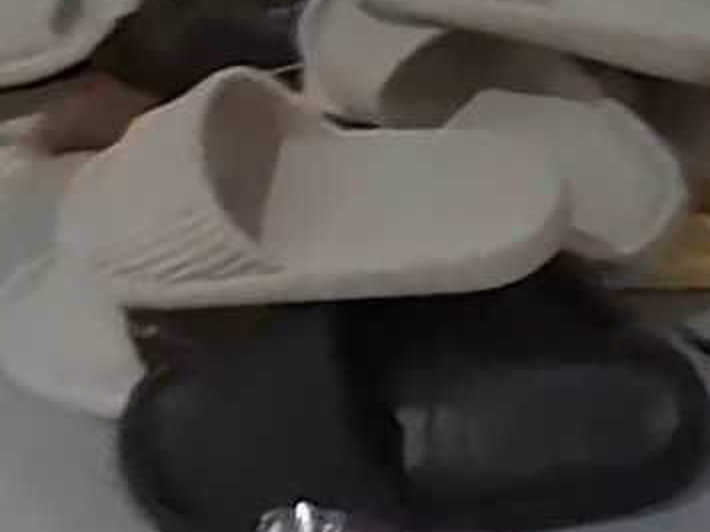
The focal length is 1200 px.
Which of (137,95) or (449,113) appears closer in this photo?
(449,113)

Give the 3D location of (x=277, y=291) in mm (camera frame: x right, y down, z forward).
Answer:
(-35, 11, 553)

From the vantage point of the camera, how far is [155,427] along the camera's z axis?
0.568m

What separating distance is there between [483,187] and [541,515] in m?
0.156

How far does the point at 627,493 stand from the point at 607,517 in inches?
0.60

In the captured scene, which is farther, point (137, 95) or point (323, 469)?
point (137, 95)

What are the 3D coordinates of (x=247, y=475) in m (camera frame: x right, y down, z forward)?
(-0.049, 0.097, 0.567)

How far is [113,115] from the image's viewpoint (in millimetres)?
920

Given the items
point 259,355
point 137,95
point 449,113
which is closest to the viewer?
point 259,355

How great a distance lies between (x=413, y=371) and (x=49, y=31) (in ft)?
1.795

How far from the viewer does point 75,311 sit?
0.629 metres

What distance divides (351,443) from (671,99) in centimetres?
27.0

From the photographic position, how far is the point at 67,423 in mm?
719

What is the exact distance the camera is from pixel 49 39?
38.33 inches

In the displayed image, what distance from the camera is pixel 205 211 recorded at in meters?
0.549

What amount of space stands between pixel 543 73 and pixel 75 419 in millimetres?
331

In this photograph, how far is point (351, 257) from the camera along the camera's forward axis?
0.542m

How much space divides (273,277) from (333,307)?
3.0 centimetres

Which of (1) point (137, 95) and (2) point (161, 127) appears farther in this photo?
(1) point (137, 95)

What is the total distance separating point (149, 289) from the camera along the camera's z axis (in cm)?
58.5

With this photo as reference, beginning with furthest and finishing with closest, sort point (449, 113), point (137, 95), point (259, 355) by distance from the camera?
1. point (137, 95)
2. point (449, 113)
3. point (259, 355)

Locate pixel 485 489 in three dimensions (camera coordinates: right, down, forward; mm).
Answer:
(60, 104, 557)

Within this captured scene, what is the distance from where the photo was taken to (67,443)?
0.724 m
